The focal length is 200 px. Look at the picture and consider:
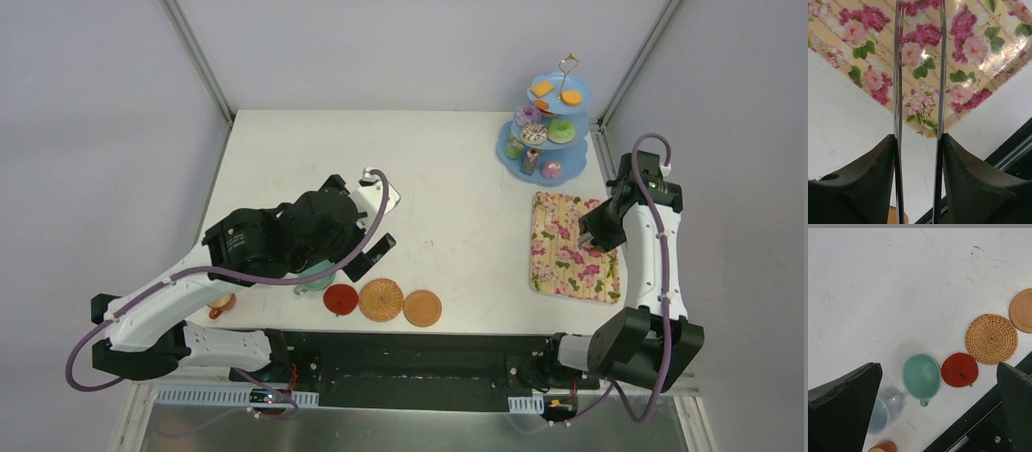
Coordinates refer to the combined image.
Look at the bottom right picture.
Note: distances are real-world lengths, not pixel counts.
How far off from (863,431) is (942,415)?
375 millimetres

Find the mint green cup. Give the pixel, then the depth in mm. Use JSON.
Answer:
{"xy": [922, 375], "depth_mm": 472}

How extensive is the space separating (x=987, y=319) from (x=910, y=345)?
189 mm

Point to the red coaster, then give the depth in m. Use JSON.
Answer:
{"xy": [960, 369], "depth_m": 0.445}

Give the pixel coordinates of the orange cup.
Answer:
(882, 446)

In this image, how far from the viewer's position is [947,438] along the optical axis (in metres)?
0.468

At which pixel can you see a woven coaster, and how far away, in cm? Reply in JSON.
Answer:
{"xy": [991, 339], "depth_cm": 41.5}

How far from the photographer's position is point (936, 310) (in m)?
0.465

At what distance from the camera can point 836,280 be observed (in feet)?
1.861

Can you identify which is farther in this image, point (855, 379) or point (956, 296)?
point (956, 296)

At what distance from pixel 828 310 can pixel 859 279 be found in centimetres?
12.8

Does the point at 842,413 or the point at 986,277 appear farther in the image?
the point at 986,277

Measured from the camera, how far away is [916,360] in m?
0.443

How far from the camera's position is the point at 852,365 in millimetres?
557

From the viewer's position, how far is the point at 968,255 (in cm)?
43.3

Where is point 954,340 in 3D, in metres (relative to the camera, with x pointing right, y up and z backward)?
(0.078, -0.001, -0.450)

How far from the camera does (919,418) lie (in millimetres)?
488

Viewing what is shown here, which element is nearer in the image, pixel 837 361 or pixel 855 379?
pixel 855 379

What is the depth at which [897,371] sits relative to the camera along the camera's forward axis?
0.506 meters

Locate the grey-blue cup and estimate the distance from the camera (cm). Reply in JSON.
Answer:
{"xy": [888, 408], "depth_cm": 40.6}

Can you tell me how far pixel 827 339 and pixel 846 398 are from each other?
534 millimetres

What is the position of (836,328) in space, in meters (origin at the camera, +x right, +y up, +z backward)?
(-0.225, 0.032, -0.572)
